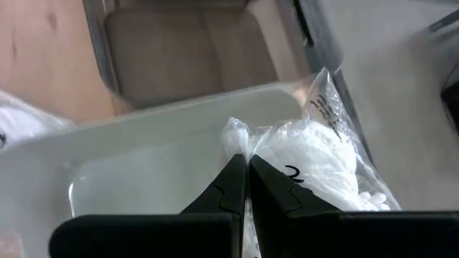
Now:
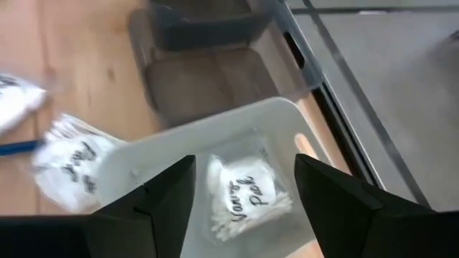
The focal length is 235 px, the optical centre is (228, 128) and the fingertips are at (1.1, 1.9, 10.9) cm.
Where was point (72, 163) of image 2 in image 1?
out of view
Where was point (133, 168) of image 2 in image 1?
[66, 162]
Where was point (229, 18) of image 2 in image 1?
out of view
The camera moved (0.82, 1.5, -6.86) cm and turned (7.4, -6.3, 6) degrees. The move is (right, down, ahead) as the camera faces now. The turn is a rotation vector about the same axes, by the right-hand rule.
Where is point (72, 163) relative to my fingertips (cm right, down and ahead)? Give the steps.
Same point in image 1: out of view, so can't triangulate
Depth by eye: about 22.5 cm
Right of the camera: about -15.1 cm
Down from the camera: about 3.4 cm
Offset = (right, down, depth) - fingertips = (-15.1, 3.4, 22.5) - (1.1, 1.9, 10.9) = (-16.2, 1.5, 11.6) cm
If I closed now, would that point be between the fingertips? no
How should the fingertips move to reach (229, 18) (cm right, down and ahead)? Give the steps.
Same point in image 1: out of view, so can't triangulate
Depth by eye: about 30.4 cm
Right of the camera = (x - centre x) * depth / focal length = (229 - 228) * 30.4 / 235 = 0.1 cm
Down from the camera = (y - centre y) * depth / focal length = (18 - 128) * 30.4 / 235 = -14.2 cm
Offset = (right, down, depth) - fingertips = (0.1, -14.2, 30.4) - (1.1, 1.9, 10.9) = (-1.0, -16.1, 19.5) cm
If I closed now, would that point be between the fingertips? no
